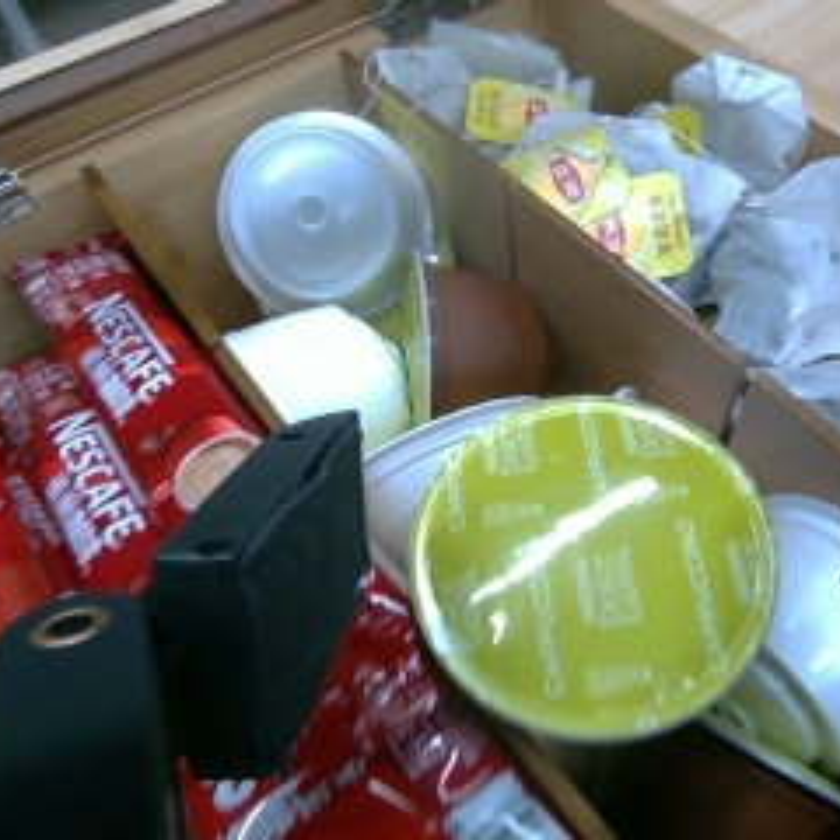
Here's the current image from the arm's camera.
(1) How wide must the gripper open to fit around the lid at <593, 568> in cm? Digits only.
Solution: 5.1
